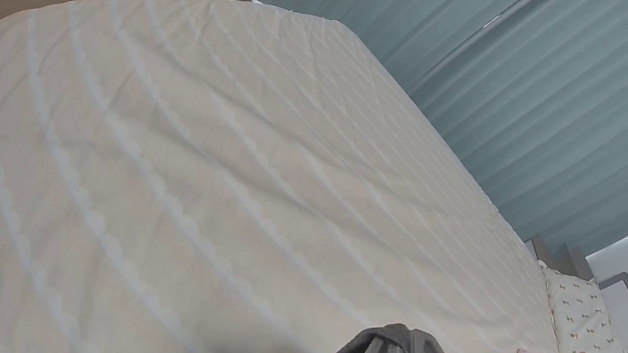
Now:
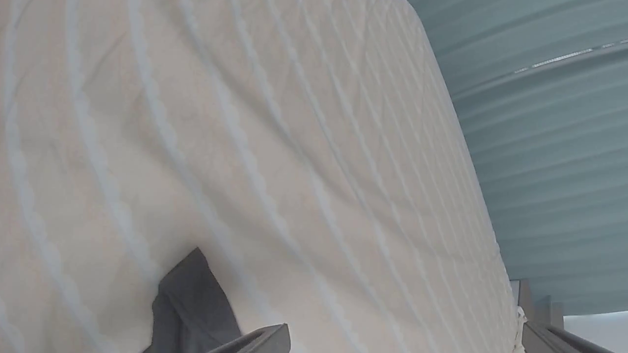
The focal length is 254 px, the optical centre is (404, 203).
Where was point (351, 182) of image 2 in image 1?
[336, 155]
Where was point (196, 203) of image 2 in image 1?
[216, 174]
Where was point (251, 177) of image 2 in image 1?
[255, 155]
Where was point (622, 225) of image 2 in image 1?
[603, 150]
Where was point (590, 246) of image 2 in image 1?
[582, 181]
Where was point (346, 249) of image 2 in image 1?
[348, 205]
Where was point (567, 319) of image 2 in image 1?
[590, 259]
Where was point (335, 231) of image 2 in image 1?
[335, 191]
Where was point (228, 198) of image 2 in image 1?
[240, 169]
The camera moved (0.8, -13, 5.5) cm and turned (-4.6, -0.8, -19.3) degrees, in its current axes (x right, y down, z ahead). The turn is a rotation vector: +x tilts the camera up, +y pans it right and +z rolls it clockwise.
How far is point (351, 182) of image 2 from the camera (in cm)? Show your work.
Match in image 1: (336, 155)
Lens distortion: small
With the camera's turn undone = (336, 155) rotated by (4.6, 0.8, 19.3) degrees = (362, 114)
Disparity in y = 114 − 182 = -68 px
Pixels from centre = 114 − 203 = -89 px
Depth = (focal length × move down − pixels from centre × move ahead) / disparity = (254 × (-13) − (-89) × 5.5) / (-68) = (-3302 − (-489.5)) / (-68) = -2812.5 / (-68) = 41.4 cm
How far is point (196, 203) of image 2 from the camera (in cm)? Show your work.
Match in image 1: (216, 174)
Lens distortion: too large to triangulate
Estimated depth ≈ 20.8 cm
